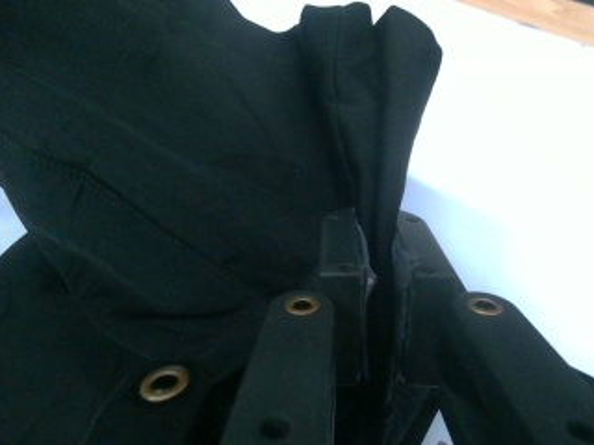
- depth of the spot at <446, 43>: 30.5 cm
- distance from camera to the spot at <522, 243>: 20.8 cm
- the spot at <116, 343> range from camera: 18.8 cm
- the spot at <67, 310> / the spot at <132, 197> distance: 6.6 cm
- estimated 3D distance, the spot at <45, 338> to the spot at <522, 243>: 24.1 cm
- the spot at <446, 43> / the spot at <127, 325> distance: 29.2 cm
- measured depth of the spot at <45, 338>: 19.5 cm
